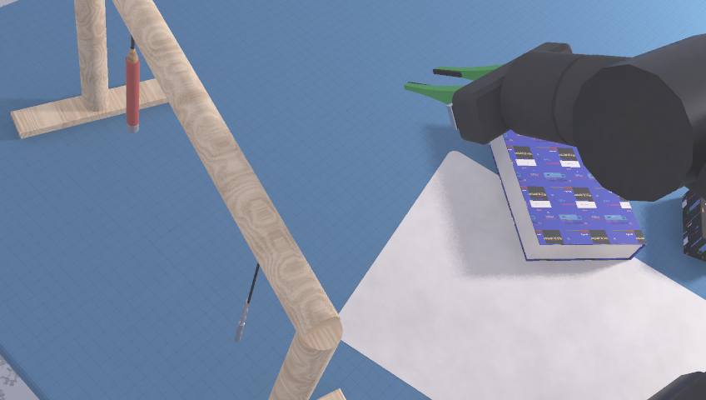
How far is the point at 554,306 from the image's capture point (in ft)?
2.490

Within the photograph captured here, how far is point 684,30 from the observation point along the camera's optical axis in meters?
1.117

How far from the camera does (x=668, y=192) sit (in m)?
0.426

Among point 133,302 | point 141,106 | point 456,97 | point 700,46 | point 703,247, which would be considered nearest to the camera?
point 700,46

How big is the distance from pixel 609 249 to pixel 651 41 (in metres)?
0.436

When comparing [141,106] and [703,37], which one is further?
[141,106]

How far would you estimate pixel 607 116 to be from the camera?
0.445 m

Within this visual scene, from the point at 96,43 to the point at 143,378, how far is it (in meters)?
0.308

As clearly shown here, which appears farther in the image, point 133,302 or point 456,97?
point 133,302

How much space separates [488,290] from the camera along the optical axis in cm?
75.0

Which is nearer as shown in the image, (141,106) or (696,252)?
(141,106)

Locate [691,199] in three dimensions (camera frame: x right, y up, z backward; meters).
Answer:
(0.407, 0.001, -0.875)

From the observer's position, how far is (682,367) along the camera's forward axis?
0.753m

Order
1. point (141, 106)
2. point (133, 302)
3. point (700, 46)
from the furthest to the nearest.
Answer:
point (141, 106) > point (133, 302) > point (700, 46)

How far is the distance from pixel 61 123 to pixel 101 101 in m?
0.046

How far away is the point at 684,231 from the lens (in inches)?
33.95

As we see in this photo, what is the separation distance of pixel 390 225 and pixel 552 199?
18.4 centimetres

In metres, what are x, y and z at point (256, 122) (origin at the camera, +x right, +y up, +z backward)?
(-0.106, 0.085, -0.806)

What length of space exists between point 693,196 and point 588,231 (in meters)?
0.182

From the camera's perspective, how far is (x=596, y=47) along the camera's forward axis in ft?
3.401

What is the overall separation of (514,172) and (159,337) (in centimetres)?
42.1

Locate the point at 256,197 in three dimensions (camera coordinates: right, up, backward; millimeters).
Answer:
(-59, 1, -450)

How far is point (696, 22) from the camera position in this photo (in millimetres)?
1137
